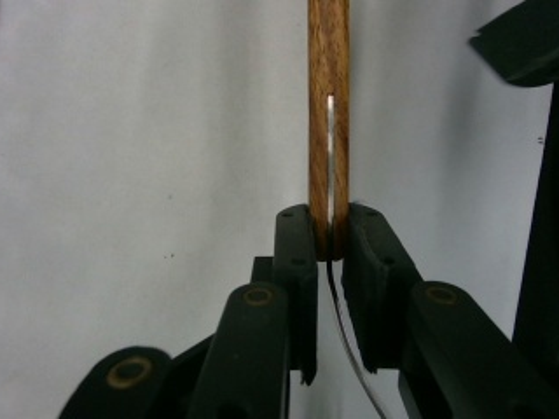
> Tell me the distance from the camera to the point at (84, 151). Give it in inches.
6 inches
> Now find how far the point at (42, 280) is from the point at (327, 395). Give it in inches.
4 inches
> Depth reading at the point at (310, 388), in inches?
6 inches
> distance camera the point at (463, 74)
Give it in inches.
6 inches
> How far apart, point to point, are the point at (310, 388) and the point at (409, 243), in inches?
3 inches
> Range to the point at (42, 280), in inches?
5 inches
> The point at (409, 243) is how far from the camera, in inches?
6 inches
